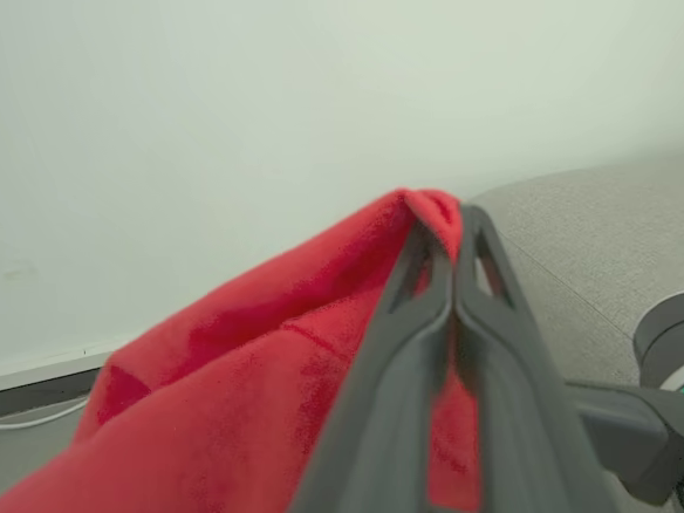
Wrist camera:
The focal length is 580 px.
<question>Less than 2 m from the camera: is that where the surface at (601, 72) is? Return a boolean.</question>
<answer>True</answer>
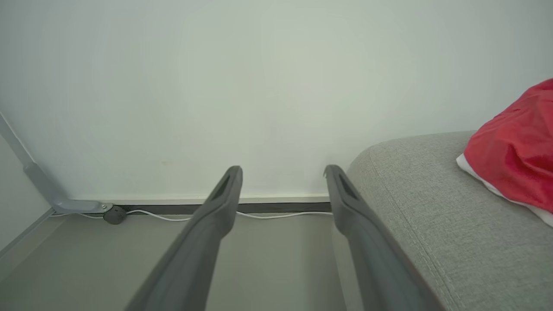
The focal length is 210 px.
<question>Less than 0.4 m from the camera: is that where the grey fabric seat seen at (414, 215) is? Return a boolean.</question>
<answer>True</answer>
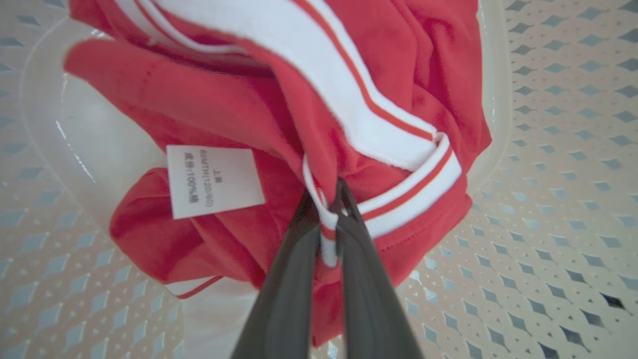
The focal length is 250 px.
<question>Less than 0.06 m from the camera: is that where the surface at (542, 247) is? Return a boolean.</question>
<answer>False</answer>
